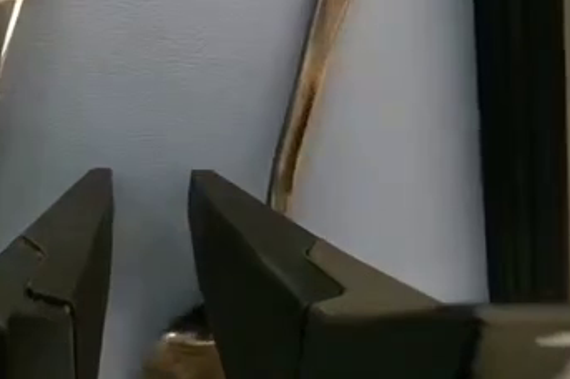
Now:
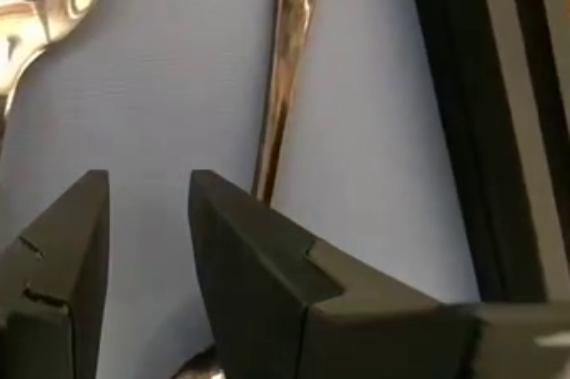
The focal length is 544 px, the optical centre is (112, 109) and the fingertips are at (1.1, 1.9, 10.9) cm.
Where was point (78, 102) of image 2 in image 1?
[99, 20]
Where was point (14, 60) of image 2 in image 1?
out of view
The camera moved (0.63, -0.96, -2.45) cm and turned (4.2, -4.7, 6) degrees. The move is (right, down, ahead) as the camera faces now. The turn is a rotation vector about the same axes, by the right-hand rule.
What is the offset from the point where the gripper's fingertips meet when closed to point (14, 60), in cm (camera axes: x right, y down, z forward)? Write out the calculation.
Match in image 1: out of view, so can't triangulate
Estimated depth ≈ 11.0 cm
Right of the camera = (x − centre x) × depth ÷ focal length = (14 − 112) × 11.0 ÷ 544 = -2.0 cm
Down from the camera = (y − centre y) × depth ÷ focal length = (60 − 109) × 11.0 ÷ 544 = -1.0 cm
From the fingertips = (right, down, depth) − fingertips = (-2.0, -1.0, 11.0) − (1.1, 1.9, 10.9) = (-3.1, -2.9, 0.1) cm
Between the fingers? no
